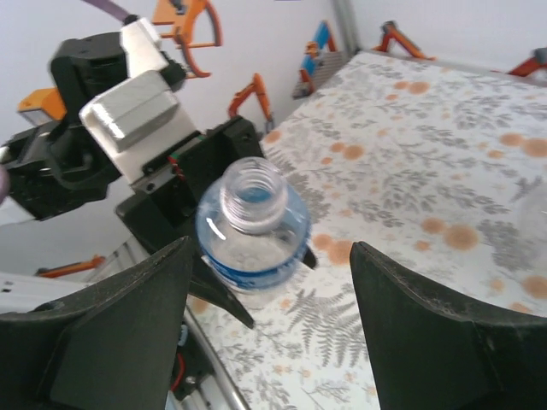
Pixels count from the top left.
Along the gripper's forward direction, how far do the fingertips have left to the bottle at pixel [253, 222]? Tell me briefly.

About 1.4 centimeters.

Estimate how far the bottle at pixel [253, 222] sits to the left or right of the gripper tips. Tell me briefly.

Should be 0.9 centimeters to the left.

